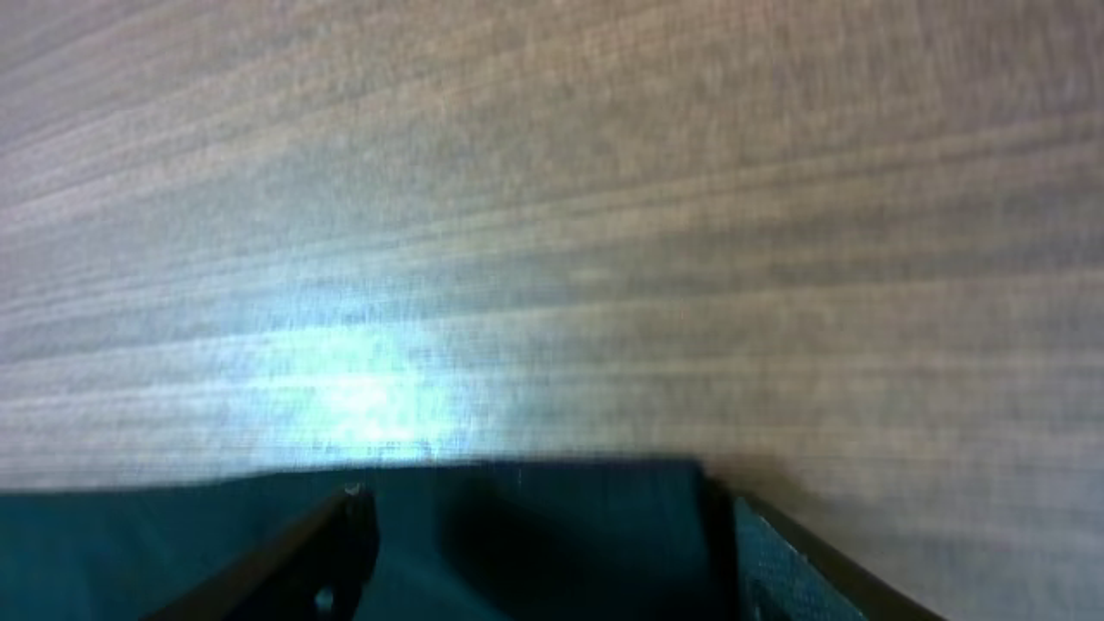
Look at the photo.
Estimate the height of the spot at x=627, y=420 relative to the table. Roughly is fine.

0 mm

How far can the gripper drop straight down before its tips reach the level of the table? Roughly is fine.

18 mm

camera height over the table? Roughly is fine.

111 mm

